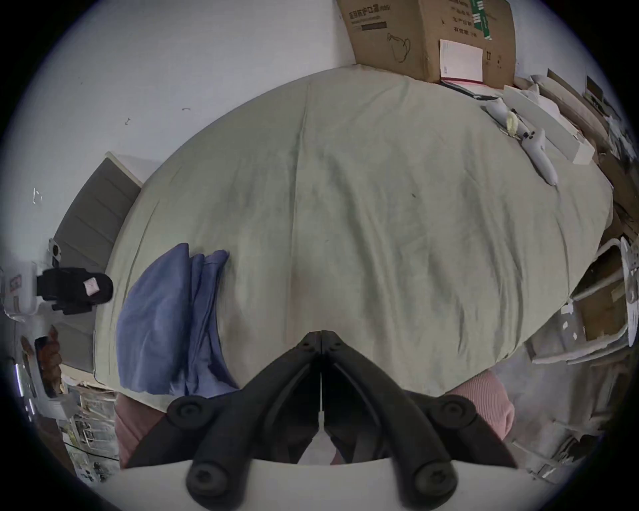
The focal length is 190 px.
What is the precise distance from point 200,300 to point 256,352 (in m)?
0.09

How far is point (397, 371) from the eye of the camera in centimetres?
11.5

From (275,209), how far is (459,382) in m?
0.26

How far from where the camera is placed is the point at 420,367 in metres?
0.11

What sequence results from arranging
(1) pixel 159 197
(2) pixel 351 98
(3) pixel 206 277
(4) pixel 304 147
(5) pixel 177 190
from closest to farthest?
(3) pixel 206 277 < (4) pixel 304 147 < (2) pixel 351 98 < (5) pixel 177 190 < (1) pixel 159 197

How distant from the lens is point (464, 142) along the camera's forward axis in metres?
0.19

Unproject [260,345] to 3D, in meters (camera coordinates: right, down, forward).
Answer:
(-0.054, 0.082, 0.155)

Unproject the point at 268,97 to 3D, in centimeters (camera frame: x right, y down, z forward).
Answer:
(-21.0, -65.1, 58.0)

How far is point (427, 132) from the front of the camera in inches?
8.68

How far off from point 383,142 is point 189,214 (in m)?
0.36

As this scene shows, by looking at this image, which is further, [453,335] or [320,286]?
[320,286]

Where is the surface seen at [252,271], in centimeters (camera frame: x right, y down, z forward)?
(-7.2, 1.6, 19.4)

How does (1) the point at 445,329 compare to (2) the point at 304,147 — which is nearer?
(1) the point at 445,329

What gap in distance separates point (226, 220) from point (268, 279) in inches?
5.11

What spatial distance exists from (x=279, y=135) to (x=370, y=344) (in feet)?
1.27

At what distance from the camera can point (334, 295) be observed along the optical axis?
156mm

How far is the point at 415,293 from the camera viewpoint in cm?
13.7

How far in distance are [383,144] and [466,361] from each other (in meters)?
0.27

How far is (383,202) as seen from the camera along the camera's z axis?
184 millimetres

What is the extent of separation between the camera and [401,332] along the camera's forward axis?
0.420 ft

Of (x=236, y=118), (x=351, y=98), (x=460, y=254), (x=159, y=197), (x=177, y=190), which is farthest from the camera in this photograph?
(x=236, y=118)

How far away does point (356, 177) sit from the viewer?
0.688ft

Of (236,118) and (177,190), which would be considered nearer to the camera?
(177,190)
